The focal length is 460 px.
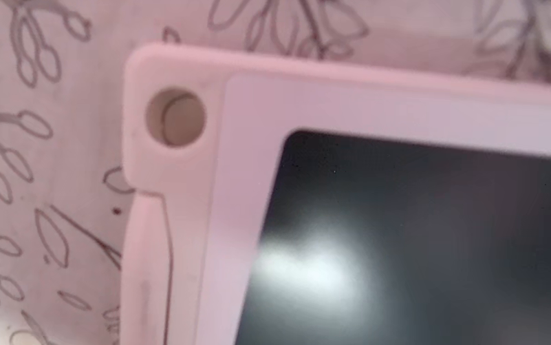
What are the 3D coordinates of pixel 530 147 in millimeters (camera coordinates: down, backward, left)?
(-3, -67, -30)

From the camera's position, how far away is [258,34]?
0.193 ft

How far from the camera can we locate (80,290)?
0.074 meters

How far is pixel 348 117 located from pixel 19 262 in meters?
0.056

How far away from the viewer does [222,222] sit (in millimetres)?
66

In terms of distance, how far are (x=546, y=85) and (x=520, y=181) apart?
0.038 feet

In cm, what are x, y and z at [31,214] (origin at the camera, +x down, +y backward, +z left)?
(0.6, -6.6, 3.9)

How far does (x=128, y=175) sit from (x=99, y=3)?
21 millimetres

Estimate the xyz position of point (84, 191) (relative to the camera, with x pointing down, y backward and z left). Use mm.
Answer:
(3, -66, 29)

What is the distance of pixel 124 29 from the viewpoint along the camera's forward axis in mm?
56

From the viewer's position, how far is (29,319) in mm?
76

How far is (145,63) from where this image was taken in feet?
0.183

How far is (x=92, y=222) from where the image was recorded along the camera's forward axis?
6.8 centimetres

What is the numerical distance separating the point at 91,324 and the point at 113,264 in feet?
0.046

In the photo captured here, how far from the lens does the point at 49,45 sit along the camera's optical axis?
55mm

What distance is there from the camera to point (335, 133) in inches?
2.46
